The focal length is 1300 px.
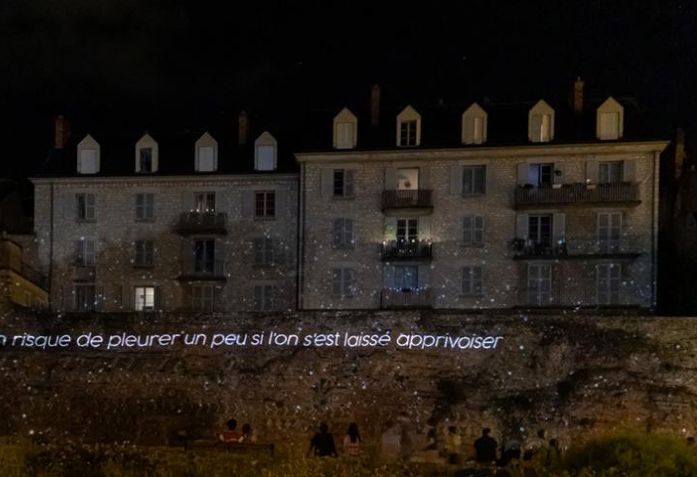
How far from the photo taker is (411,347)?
93.4ft

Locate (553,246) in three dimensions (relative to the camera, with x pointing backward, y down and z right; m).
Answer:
(-31.59, 0.20, 4.97)

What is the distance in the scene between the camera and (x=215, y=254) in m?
32.6

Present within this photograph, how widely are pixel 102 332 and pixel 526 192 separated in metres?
10.8

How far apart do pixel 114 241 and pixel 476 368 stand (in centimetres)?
1015

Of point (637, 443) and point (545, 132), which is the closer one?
point (637, 443)

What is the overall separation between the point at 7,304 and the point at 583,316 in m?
13.2

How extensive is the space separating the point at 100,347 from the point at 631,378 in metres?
11.7

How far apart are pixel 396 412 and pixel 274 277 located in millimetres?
6067

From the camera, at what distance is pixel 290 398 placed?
28.2m

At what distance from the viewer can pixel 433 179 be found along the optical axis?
3211 cm

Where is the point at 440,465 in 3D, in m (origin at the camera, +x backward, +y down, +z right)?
(-26.78, 4.69, 1.91)

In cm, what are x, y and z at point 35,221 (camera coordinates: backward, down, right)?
(-3312, -44, -803)

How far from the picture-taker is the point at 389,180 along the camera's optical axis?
106 ft

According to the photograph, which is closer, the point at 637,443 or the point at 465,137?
the point at 637,443

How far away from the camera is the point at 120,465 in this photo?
26740 millimetres

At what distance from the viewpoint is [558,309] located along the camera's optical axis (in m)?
30.9

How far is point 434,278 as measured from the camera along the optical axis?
31.8 metres

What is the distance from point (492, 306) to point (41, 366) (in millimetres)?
10792

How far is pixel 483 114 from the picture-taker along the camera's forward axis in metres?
32.1

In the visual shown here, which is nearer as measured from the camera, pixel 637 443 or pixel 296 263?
pixel 637 443
